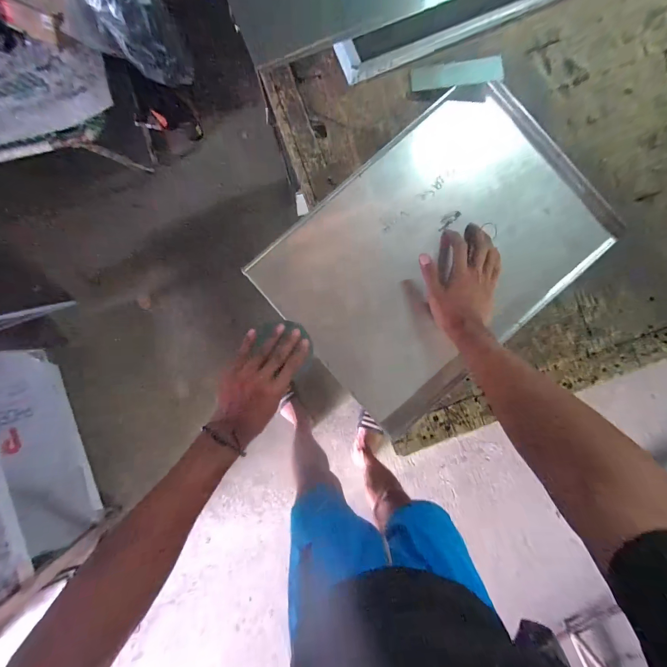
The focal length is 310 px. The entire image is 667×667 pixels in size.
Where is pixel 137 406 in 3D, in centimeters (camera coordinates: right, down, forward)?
(-84.7, 31.7, 136.1)

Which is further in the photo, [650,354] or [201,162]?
[201,162]

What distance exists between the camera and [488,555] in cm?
119.6

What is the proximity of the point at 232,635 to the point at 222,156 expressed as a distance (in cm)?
202.7

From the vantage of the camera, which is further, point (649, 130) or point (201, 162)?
point (201, 162)

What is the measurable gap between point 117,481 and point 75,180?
1.204 m

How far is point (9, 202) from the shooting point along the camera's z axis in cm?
110.6

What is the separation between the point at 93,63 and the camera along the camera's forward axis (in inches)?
38.58

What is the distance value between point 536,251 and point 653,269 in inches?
7.20

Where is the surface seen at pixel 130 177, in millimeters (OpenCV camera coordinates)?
(-855, -658, 1327)

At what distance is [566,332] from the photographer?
49.9cm

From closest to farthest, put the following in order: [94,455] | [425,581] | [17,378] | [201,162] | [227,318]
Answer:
[425,581]
[17,378]
[94,455]
[201,162]
[227,318]

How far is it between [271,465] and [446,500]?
72.6cm

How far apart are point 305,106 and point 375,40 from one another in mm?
153

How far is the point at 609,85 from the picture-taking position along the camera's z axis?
52.4 cm

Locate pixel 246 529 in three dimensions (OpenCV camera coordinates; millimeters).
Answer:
(-355, 800, 1283)

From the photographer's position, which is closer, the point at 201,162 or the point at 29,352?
the point at 29,352

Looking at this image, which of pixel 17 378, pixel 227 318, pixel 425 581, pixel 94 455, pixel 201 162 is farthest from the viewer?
pixel 227 318

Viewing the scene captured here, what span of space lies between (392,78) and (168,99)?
1137mm

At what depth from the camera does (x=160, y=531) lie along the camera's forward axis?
35.1cm

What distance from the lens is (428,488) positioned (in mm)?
1274

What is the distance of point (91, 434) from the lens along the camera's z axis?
1.246 metres

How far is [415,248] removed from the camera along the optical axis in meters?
0.506
